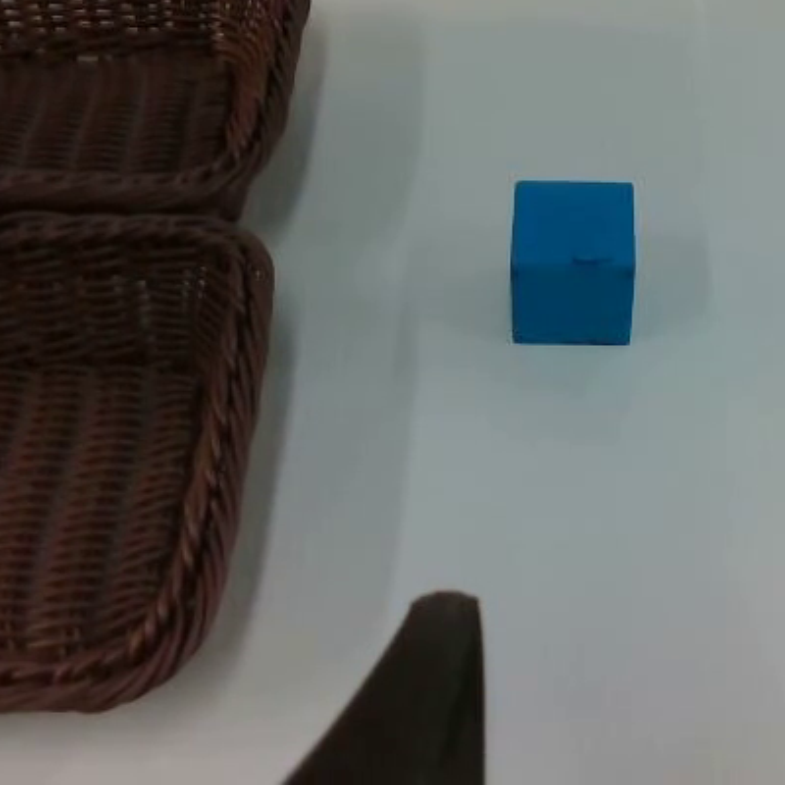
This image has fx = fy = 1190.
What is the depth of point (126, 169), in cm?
54.6
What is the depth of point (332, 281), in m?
0.524
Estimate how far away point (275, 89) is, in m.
0.506
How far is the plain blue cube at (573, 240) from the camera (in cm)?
48.6
